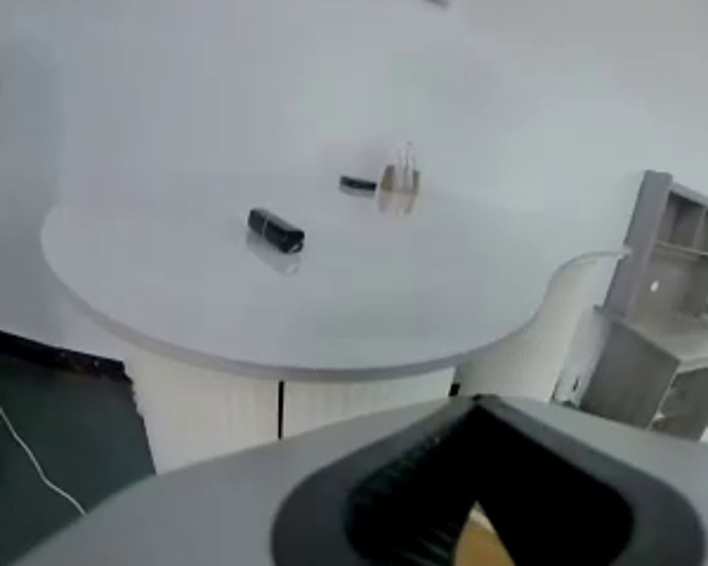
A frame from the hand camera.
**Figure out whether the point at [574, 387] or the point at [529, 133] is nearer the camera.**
point at [529, 133]

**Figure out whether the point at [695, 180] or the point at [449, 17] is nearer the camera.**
point at [449, 17]

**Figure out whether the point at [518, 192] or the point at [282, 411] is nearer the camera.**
point at [282, 411]

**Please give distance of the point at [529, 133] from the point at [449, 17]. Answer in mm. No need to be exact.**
420

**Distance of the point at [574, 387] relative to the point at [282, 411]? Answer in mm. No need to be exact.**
1402

